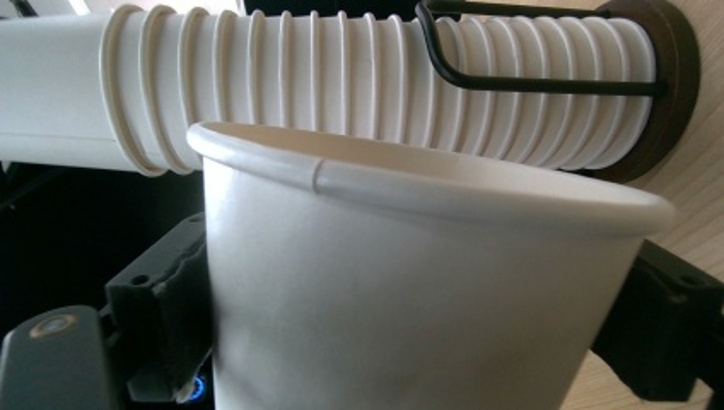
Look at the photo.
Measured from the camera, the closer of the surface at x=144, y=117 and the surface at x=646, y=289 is the surface at x=646, y=289.
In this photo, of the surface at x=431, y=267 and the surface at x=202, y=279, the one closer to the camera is the surface at x=431, y=267.
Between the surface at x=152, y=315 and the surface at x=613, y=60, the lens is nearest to the surface at x=152, y=315.
